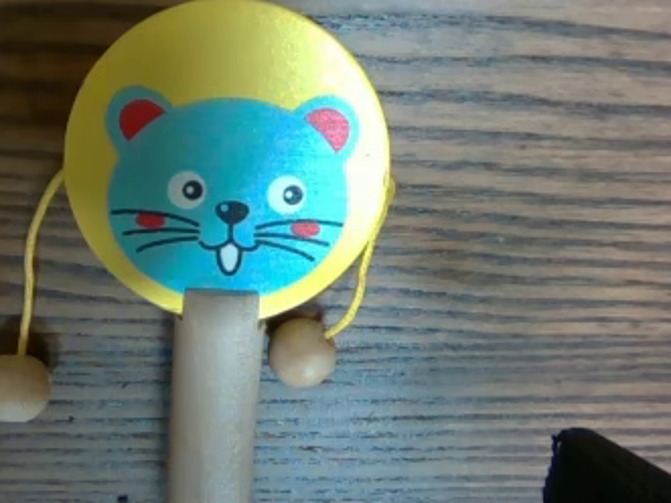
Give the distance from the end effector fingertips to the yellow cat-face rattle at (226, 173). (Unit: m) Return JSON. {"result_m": 0.041}
